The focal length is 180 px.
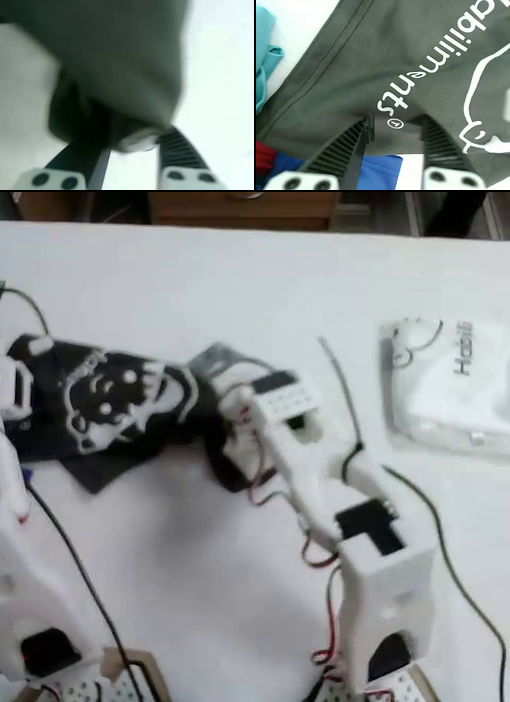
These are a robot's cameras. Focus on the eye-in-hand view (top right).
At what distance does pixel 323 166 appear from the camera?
0.272ft

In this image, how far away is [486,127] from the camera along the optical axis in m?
0.144

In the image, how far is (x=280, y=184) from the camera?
2.74 inches

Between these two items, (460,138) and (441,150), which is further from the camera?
(460,138)

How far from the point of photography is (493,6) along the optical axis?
0.388ft

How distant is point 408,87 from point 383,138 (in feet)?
0.159

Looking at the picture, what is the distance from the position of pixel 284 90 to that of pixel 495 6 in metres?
0.164

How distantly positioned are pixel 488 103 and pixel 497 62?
32 millimetres

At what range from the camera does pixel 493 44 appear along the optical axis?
0.414 ft

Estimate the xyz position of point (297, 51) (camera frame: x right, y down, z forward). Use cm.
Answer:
(-7.0, -3.6, 14.7)

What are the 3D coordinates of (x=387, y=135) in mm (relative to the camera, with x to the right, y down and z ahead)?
(4, 34, 148)

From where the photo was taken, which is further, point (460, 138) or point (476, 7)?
point (460, 138)

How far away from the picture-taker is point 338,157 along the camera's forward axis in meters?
0.089

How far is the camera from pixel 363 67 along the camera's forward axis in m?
0.134

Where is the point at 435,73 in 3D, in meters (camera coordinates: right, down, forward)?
(0.039, -0.016, 0.132)

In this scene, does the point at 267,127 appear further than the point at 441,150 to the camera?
Yes

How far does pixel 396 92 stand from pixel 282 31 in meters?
0.104

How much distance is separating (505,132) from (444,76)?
0.229ft

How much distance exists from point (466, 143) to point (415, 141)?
0.041m

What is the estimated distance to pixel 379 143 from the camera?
151 mm

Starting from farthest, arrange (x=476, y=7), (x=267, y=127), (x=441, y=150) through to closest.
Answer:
(x=267, y=127)
(x=476, y=7)
(x=441, y=150)

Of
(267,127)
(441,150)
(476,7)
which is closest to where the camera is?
(441,150)

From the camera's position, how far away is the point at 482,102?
0.139 metres
